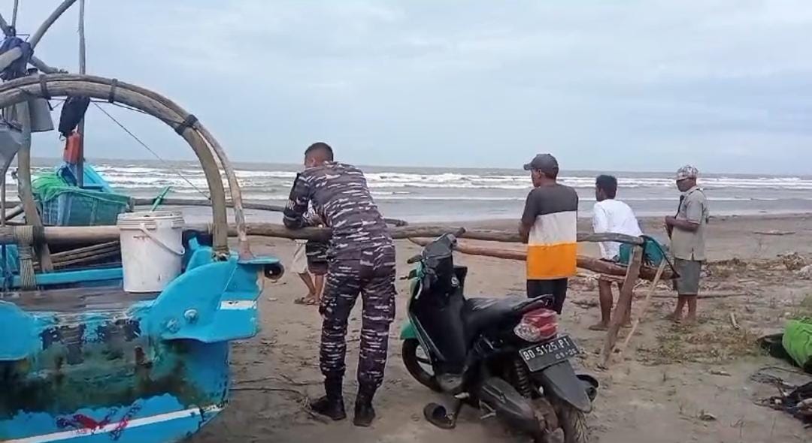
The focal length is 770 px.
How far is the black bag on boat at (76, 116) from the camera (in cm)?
528.7
